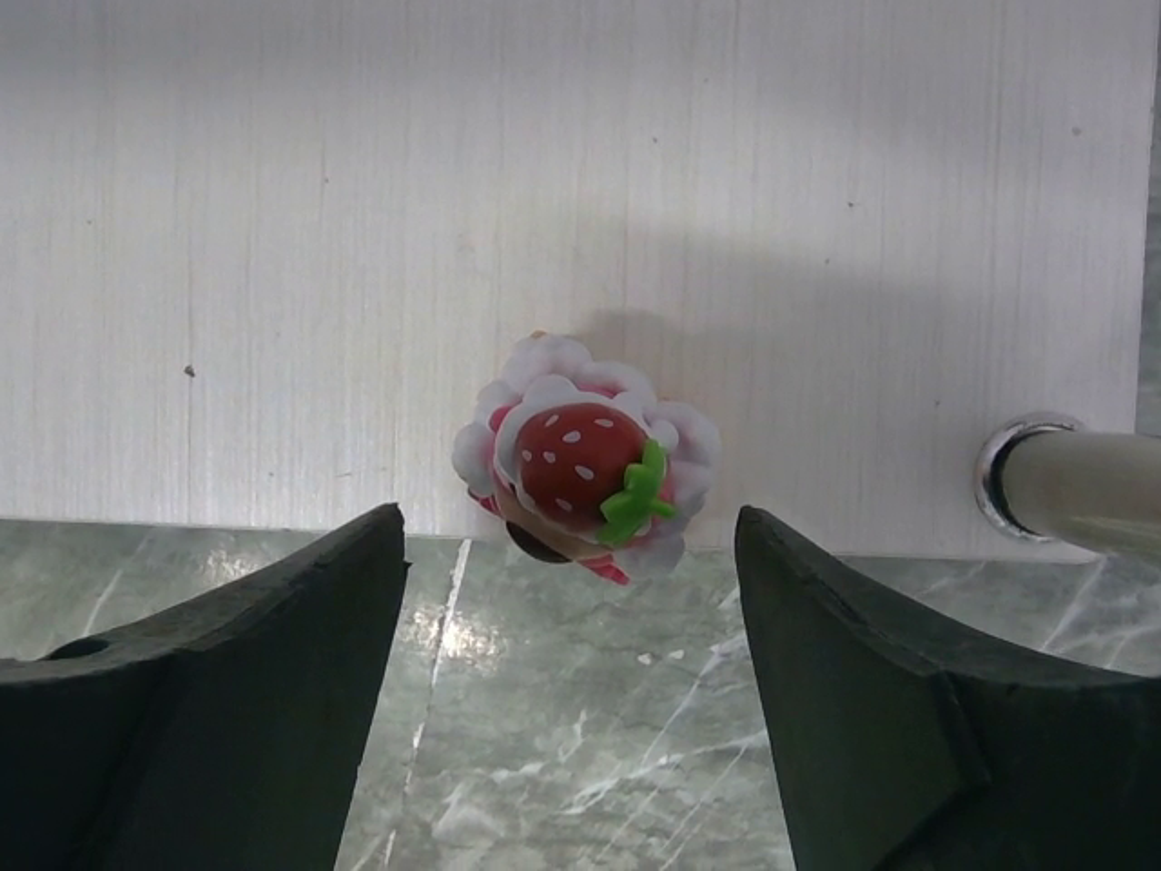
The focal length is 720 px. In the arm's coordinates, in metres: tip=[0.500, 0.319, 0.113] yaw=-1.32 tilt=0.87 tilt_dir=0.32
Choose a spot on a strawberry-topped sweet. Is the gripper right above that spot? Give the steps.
Strawberry-topped sweet: pixel (585, 465)
Spot straight below the gripper: (583, 505)
Gap right in the image ≈ 0.008 m
Gap up in the image ≈ 0.014 m
Image right, in the arm's axes = (cos(yaw), sin(yaw)) = (cos(-1.32), sin(-1.32)) = (0.248, -0.969)
Image up, in the arm's axes = (-sin(yaw), cos(yaw)) = (0.969, 0.248)
Move = gap right × image right + gap up × image up = 0.008 × (0.248, -0.969) + 0.014 × (0.969, 0.248) = (0.016, -0.004) m
New position = tip + move = (0.500, 0.319) + (0.016, -0.004) = (0.516, 0.315) m
Distance to move = √(0.016² + (-0.004)²) = 0.016 m
Lined up (within 0.02 m)? 0.016 < 0.02, so yes
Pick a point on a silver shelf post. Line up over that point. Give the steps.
Silver shelf post: pixel (1071, 487)
Spot straight below the gripper: (583, 505)
Gap right in the image ≈ 0.108 m
Gap up in the image ≈ 0.006 m
Image right, in the arm's axes = (cos(yaw), sin(yaw)) = (cos(-1.32), sin(-1.32)) = (0.248, -0.969)
Image up, in the arm's axes = (-sin(yaw), cos(yaw)) = (0.969, 0.248)
Move = gap right × image right + gap up × image up = 0.108 × (0.248, -0.969) + 0.006 × (0.969, 0.248) = (0.033, -0.103) m
New position = tip + move = (0.500, 0.319) + (0.033, -0.103) = (0.533, 0.216) m
Distance to move = √(0.033² + (-0.103)²) = 0.108 m
Lined up already (within 0.02 m)? 0.108 ≥ 0.02, so no
